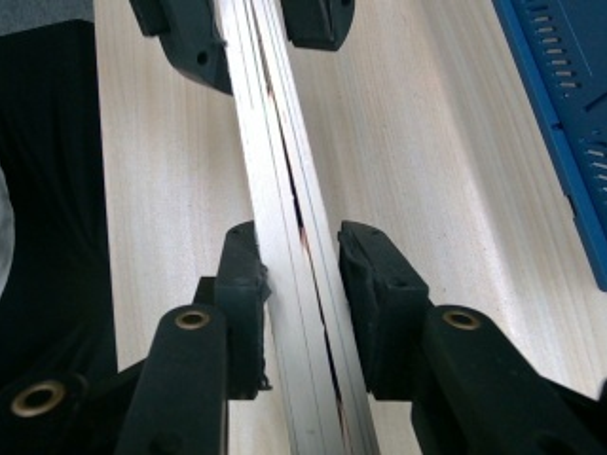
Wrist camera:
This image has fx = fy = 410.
Tell me how far into the scene pixel (505, 148) sits, measured from the camera. (in millimeters) Tell me briefly.
Depth: 226 millimeters.

Tell me how far into the scene pixel (587, 368) sits, measured from the camera. (in millimeters) Tell me briefly.
Depth: 203 millimeters.

Tell me how far into the scene pixel (465, 254) sits, measured from the camera. (in millimeters) Tell me briefly.
Depth: 212 millimeters.

Tell me how far into the scene pixel (533, 226) sits, measured from the camera. (in millimeters) Tell me briefly.
Depth: 217 millimeters.

Tell me how far into the scene pixel (215, 80) sits, measured from the camera. (in millimeters) Tell me briefly.
Depth: 102 millimeters.

Tell me how far into the scene pixel (372, 247) sits, measured from the camera. (in millimeters) Tell me briefly.
Depth: 90 millimeters.

